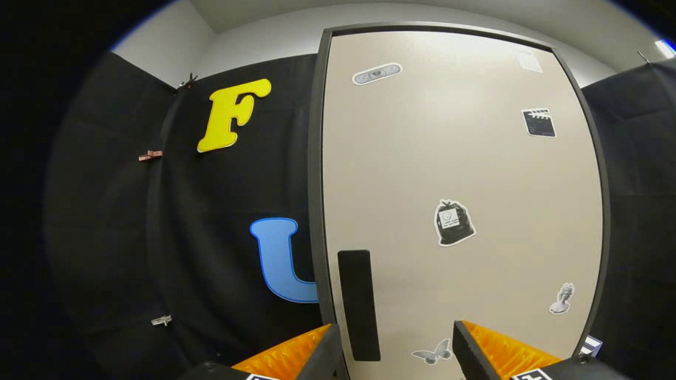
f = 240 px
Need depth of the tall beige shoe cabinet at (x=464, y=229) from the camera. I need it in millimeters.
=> Approximately 215 mm.
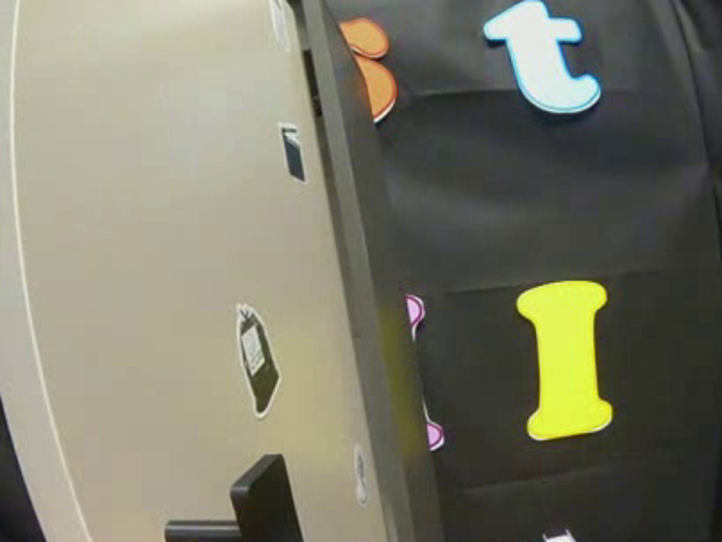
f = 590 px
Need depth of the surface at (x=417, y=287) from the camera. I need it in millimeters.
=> Approximately 992 mm.
